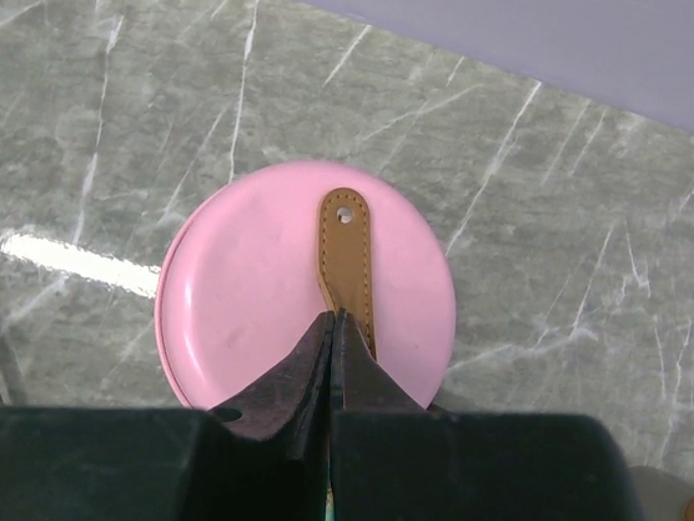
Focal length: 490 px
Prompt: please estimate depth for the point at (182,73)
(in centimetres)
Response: 37.4 cm

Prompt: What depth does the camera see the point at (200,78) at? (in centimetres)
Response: 37.5 cm

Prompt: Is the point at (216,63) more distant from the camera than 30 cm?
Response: yes

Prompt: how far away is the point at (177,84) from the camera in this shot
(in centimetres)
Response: 37.2 cm

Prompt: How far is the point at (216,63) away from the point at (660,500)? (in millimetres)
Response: 441 mm

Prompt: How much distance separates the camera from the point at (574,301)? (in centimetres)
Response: 38.6 cm

